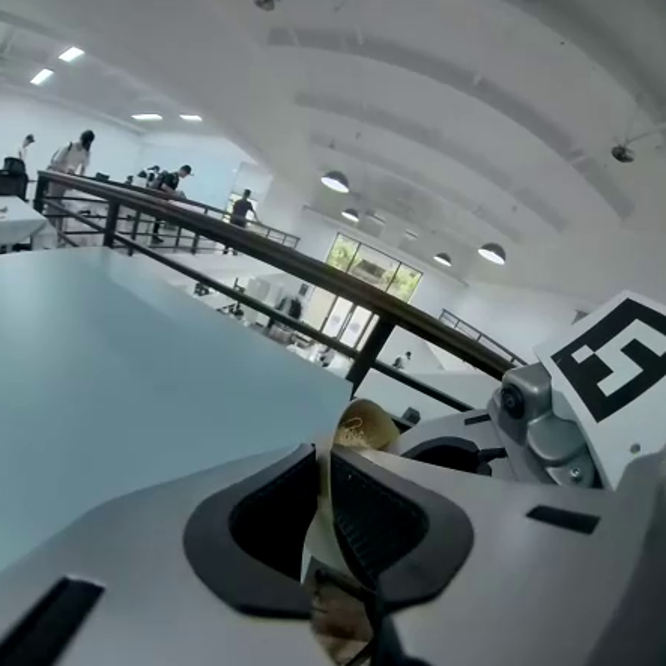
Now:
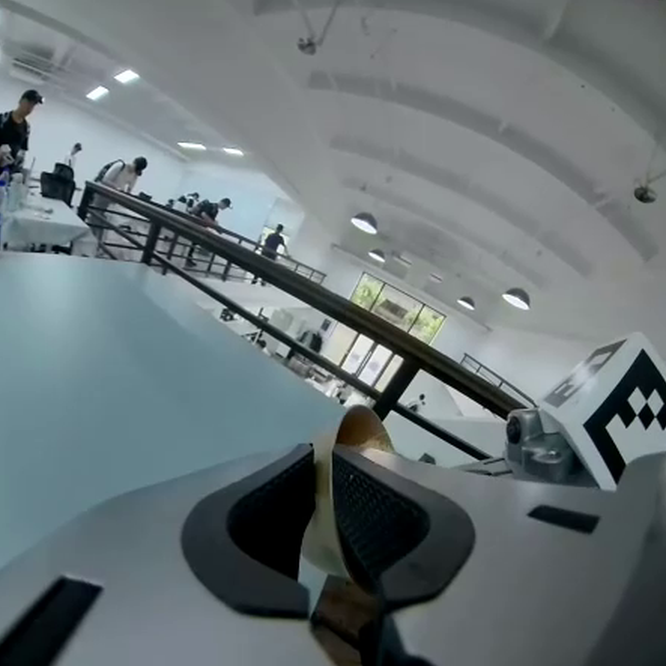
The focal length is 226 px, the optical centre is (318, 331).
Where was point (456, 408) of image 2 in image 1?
[437, 362]
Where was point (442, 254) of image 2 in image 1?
[417, 211]
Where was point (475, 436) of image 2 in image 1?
[457, 388]
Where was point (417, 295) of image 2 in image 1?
[393, 253]
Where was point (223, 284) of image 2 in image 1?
[193, 258]
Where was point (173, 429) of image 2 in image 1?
[151, 410]
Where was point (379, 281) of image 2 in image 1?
[354, 242]
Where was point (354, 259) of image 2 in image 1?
[326, 220]
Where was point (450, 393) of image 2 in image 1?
[431, 349]
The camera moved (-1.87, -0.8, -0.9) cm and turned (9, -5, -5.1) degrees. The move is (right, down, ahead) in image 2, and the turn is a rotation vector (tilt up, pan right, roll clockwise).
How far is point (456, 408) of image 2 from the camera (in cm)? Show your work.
Match in image 1: (437, 362)
Lens distortion: too large to triangulate
Estimated depth ≈ 466.5 cm
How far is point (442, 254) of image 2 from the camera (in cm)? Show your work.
Match in image 1: (417, 211)
Lens distortion: too large to triangulate
Estimated depth ≈ 526.8 cm
